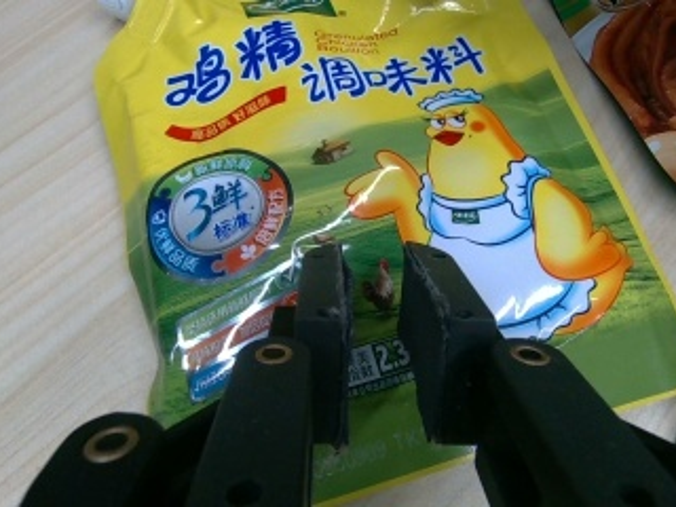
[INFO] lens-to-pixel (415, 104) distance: 5.4 in
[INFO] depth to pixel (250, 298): 4.5 in
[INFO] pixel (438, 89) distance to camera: 5.6 in
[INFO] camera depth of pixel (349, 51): 5.9 in
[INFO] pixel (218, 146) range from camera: 5.4 in
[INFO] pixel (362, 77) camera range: 5.7 in
